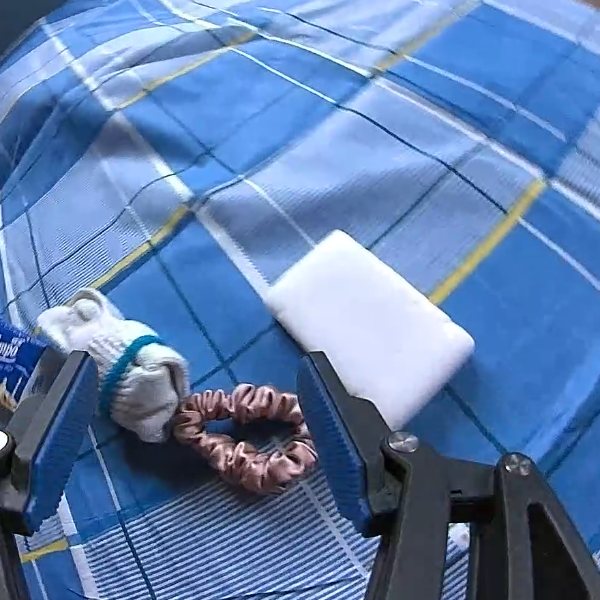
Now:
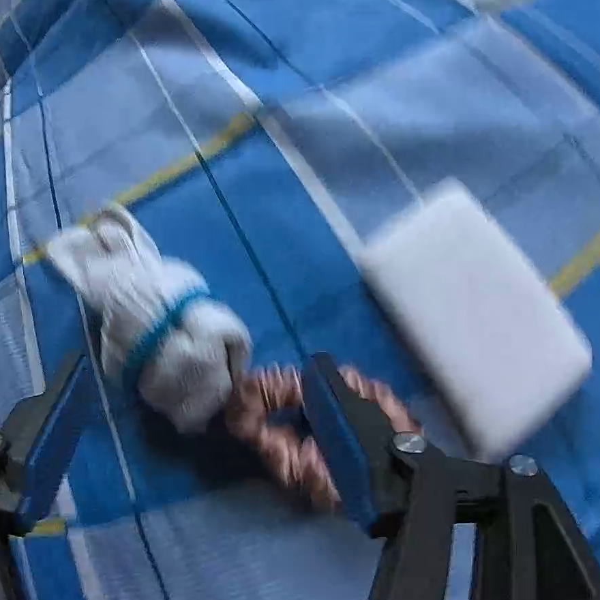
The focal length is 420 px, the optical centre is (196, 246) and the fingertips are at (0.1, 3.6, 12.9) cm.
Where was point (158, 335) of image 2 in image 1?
[122, 369]
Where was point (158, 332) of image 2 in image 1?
[121, 367]
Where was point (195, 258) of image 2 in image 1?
[150, 321]
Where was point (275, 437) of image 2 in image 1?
[214, 443]
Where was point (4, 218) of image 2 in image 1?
[5, 309]
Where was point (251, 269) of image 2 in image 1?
[192, 322]
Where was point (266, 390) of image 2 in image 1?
[202, 406]
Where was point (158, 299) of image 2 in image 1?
[121, 345]
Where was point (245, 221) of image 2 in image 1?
[185, 288]
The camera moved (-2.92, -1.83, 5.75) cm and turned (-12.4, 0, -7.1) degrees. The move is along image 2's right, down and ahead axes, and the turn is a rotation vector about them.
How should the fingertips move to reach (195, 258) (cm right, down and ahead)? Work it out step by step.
Same point in image 1: (150, 321)
Lens distortion: small
Without the rotation = (150, 321) rotated by (12.4, 0, 7.1) degrees = (147, 223)
Disparity in x = 147 - 195 = -48 px
Pixels from centre = 147 - 196 = -49 px
Depth = (focal length × move right - pixels from centre × move ahead) / disparity = (420 × (-2.92) - (-49) × 5.75) / (-48) = (-1226.4 - (-281.75)) / (-48) = -944.65 / (-48) = 19.7 cm
Right of the camera = (x - centre x) × depth / focal length = (195 - 196) × 19.7 / 420 = 0.0 cm
Down from the camera = (y - centre y) × depth / focal length = (258 - 246) × 19.7 / 420 = 0.6 cm
From the fingertips = (right, down, depth) - fingertips = (0.0, 0.6, 19.7) - (0.1, 3.6, 12.9) = (-0.1, -3.0, 6.8) cm
If I closed now, would that point be between the fingertips? no
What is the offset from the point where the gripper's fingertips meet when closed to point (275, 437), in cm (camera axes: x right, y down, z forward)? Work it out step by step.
Same point in image 1: (214, 443)
Lens distortion: significant, but it mostly cancels in the depth
Without the rotation = (214, 443) rotated by (12.4, 0, 7.1) degrees = (195, 342)
Disparity in y = 342 - 437 = -95 px
Pixels from centre = 342 - 246 = 96 px
Depth = (focal length × move down - pixels from centre × move ahead) / disparity = (420 × (-1.83) - 96 × 5.75) / (-95) = (-768.6 - 552) / (-95) = -1320.6 / (-95) = 13.9 cm
Right of the camera ≈ 2.9 cm
Down from the camera ≈ 6.9 cm
From the fingertips = (right, down, depth) - fingertips = (2.9, 6.9, 13.9) - (0.1, 3.6, 12.9) = (2.8, 3.3, 1.0) cm
If I closed now, would that point be between the fingertips? no
